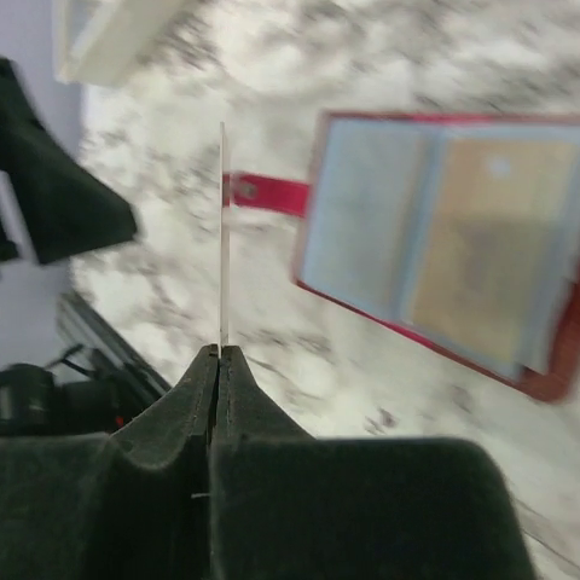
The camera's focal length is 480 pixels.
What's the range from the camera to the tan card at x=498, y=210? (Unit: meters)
approximately 0.194 meters
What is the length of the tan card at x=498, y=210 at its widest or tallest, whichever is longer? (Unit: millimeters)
approximately 88 millimeters
